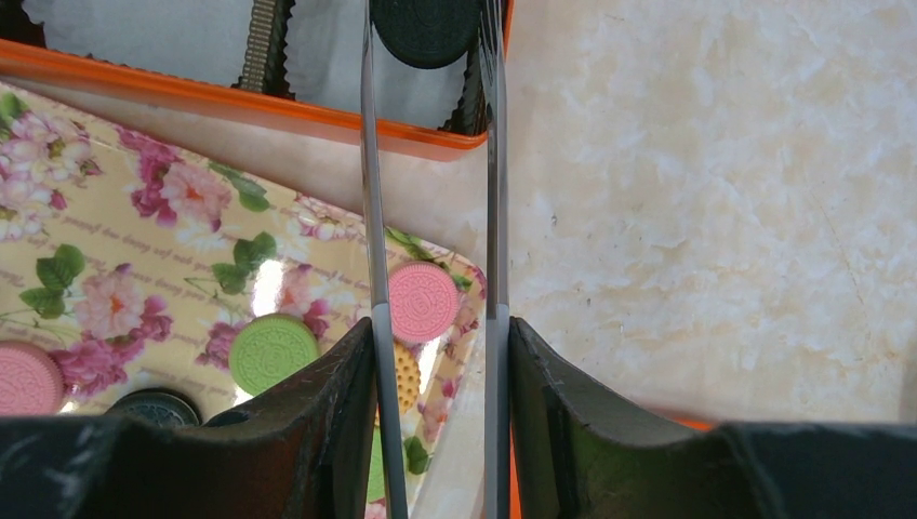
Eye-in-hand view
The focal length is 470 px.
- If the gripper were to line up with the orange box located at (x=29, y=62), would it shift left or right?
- Left
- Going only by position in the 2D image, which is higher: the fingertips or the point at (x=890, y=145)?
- The point at (x=890, y=145)
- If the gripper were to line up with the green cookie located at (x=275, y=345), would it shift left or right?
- Left
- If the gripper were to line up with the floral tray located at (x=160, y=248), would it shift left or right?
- Left
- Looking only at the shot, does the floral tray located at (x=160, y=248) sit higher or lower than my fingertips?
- Higher
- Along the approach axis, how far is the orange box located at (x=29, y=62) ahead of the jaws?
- 0.09 m
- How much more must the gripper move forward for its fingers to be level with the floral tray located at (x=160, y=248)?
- 0.08 m
